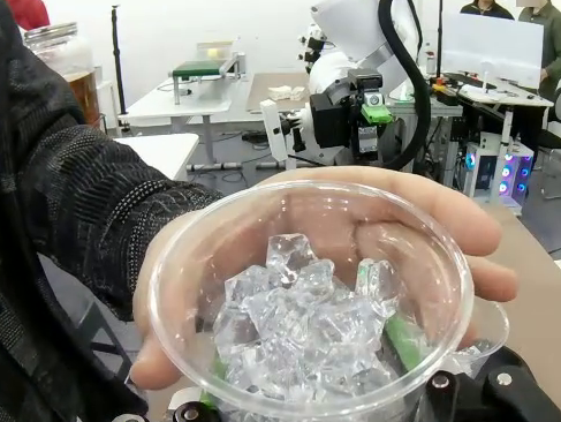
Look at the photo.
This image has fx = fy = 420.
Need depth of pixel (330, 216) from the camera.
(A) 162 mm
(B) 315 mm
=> A
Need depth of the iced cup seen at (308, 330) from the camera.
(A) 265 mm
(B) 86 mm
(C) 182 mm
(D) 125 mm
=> D
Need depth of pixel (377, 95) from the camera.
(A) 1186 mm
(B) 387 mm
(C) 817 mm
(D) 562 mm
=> B
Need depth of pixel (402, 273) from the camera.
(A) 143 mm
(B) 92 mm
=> A
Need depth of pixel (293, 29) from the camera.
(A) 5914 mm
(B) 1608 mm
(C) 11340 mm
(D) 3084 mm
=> D
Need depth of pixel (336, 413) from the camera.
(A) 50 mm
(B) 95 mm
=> B
